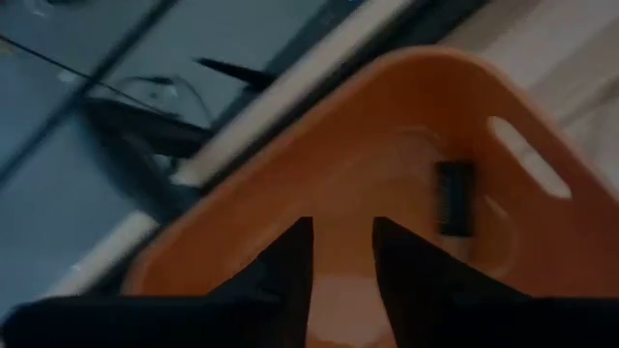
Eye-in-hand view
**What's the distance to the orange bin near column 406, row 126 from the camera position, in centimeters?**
14.2 centimeters.

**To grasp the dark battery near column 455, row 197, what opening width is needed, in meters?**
0.014 meters.

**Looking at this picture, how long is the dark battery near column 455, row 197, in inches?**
1.3 inches.

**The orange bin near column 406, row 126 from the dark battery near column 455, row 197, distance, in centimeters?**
3.8 centimeters.

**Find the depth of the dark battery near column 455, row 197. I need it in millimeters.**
132 millimeters.

